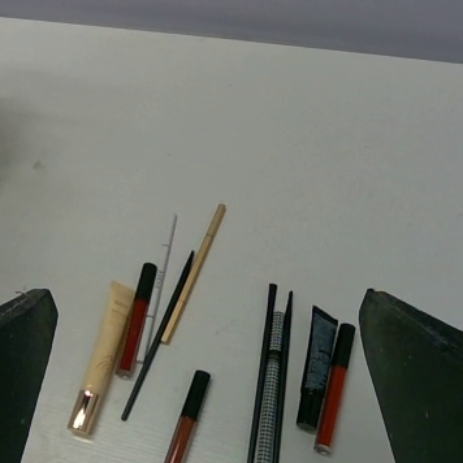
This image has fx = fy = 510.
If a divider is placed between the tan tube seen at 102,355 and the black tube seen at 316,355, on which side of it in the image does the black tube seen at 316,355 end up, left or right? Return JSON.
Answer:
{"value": "right"}
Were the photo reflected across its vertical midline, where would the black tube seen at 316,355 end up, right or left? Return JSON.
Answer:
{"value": "left"}
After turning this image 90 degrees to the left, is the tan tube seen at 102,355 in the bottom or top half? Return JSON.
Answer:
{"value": "bottom"}
